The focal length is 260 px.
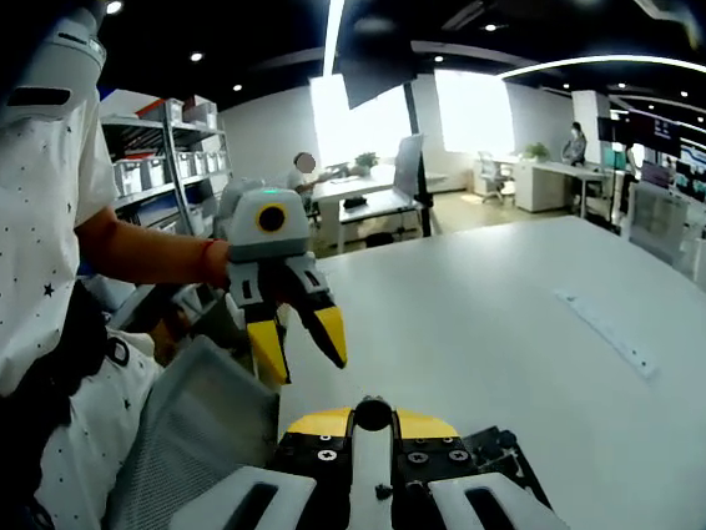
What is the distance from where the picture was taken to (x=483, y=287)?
1.756 feet

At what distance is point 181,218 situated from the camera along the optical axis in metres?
1.765

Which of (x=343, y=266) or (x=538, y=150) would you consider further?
(x=538, y=150)

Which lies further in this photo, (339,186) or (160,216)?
(339,186)

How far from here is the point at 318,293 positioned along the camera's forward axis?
0.224m

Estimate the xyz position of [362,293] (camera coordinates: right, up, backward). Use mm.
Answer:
(22, -66, -604)

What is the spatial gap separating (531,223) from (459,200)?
3.816m

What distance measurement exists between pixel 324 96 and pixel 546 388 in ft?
15.279

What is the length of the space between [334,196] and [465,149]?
3.364 m

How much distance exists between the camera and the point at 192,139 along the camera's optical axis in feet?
7.965

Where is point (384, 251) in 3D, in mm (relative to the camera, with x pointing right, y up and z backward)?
(97, 42, -806)

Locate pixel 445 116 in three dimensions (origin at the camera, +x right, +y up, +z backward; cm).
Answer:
(162.2, 271.3, -402.6)

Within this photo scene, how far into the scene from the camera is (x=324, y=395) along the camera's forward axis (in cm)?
35.6

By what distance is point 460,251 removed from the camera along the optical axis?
2.353 feet

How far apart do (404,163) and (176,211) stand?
6.123 ft

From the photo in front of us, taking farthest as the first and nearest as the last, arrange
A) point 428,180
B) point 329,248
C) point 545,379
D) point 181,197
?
point 329,248 → point 428,180 → point 181,197 → point 545,379

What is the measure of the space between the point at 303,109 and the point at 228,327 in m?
3.931

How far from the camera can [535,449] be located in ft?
0.656

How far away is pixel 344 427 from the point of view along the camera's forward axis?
0.081m

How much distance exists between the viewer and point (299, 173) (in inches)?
132.30

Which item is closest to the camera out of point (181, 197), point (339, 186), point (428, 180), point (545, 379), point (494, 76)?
point (545, 379)

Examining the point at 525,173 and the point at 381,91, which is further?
the point at 525,173

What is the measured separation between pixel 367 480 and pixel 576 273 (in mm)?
666
